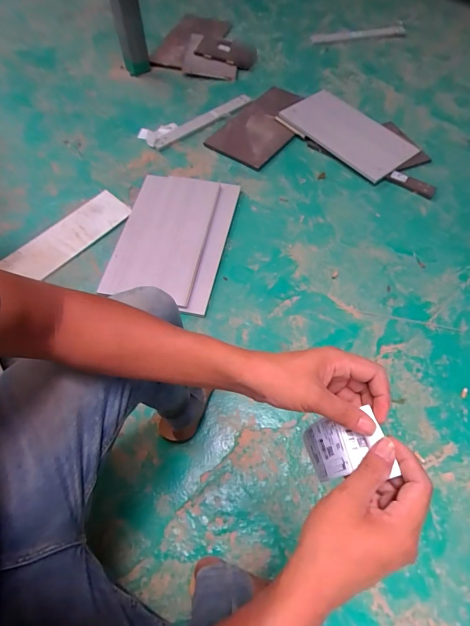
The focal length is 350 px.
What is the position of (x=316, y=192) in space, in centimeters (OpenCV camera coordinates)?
(32.6, -48.3, 141.0)

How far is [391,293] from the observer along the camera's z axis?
3.777 feet

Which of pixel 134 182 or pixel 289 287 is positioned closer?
pixel 289 287

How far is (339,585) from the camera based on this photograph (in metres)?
0.29

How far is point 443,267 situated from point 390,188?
0.39 meters

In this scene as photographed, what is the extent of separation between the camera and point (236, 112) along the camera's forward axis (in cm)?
171.5

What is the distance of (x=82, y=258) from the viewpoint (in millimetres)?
1246

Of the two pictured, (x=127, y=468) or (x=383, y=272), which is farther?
(x=383, y=272)

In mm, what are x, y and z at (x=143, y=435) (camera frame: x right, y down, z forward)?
(-251, 335, 959)

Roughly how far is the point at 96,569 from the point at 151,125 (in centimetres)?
180.0

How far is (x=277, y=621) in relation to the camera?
0.29 metres

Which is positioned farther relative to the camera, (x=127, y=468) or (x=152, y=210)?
(x=152, y=210)

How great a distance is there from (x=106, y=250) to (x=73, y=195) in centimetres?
36.9

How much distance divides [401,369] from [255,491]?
54.3 cm

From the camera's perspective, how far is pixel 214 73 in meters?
2.00

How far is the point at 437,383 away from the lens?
1.02 metres

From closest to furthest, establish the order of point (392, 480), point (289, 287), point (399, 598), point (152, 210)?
1. point (392, 480)
2. point (399, 598)
3. point (289, 287)
4. point (152, 210)

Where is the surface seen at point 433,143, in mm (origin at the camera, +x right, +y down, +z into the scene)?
(831, -711, 1470)

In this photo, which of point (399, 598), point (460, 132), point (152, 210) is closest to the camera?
point (399, 598)

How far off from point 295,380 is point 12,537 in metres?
0.37

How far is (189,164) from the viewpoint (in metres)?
1.57

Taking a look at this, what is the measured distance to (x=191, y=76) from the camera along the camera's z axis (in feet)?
6.65

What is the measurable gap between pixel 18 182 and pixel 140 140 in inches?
22.23
